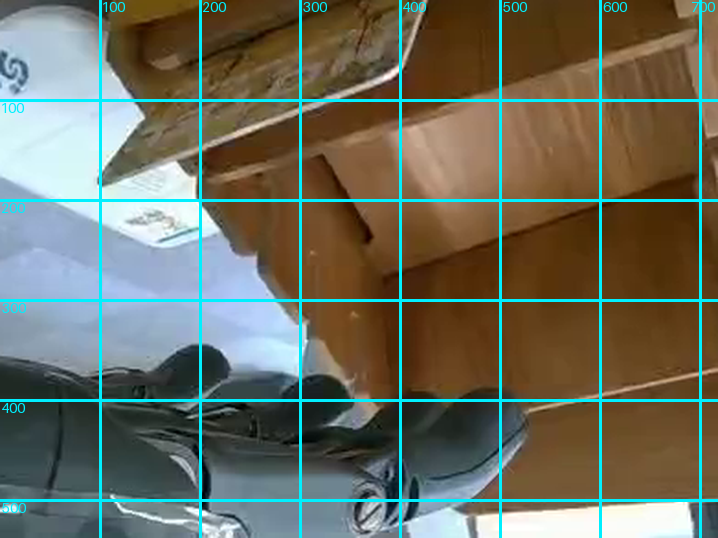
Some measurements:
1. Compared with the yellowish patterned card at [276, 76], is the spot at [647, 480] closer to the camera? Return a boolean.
false
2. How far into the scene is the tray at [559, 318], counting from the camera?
22.0 cm
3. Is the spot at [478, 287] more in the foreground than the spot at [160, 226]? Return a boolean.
true
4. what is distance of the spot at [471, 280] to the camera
23.8 cm
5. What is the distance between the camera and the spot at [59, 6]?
20.3 cm
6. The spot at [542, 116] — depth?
20.5 cm
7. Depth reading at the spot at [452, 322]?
23.7 cm
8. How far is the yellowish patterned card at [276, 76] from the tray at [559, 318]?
12.6 cm
